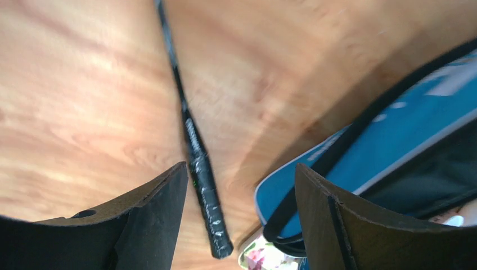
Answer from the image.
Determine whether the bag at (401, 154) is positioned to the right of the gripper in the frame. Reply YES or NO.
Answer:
YES
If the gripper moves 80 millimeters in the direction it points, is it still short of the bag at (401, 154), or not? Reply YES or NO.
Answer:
NO
